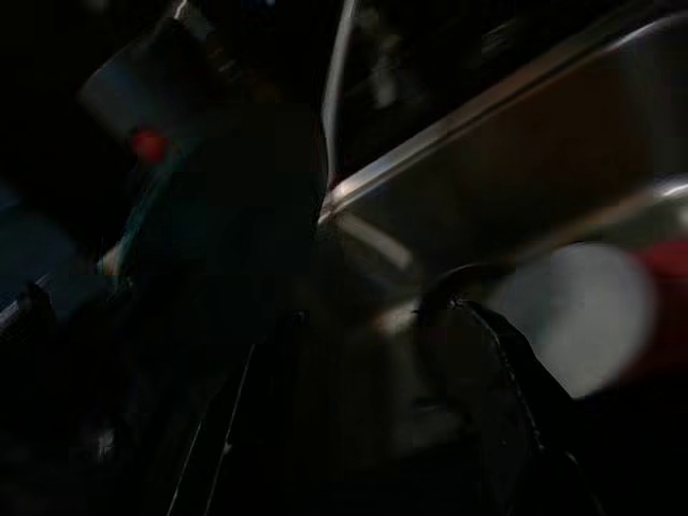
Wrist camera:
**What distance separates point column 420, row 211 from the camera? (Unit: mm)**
472mm

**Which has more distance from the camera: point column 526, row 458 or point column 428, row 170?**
point column 428, row 170

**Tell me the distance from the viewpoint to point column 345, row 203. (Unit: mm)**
470mm

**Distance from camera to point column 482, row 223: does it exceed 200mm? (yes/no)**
yes

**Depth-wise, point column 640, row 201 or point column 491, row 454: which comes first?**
point column 491, row 454

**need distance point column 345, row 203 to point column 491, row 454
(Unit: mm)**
398mm

